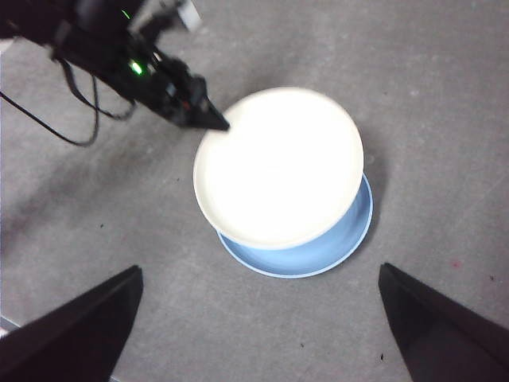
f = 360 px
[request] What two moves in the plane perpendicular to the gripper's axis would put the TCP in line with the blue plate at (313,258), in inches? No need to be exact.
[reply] right by 2 in; down by 6 in
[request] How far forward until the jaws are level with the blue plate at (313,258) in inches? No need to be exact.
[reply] roughly 10 in
